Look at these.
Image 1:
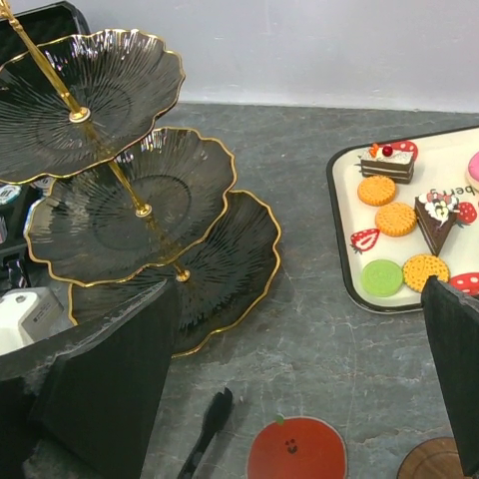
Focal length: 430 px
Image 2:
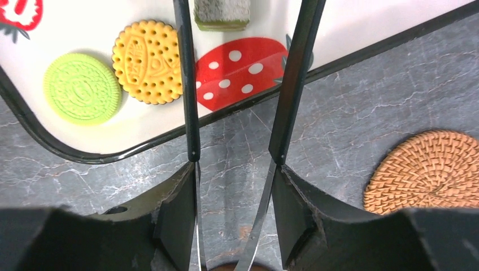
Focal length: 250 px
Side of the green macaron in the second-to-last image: right.
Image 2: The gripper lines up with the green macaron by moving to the left.
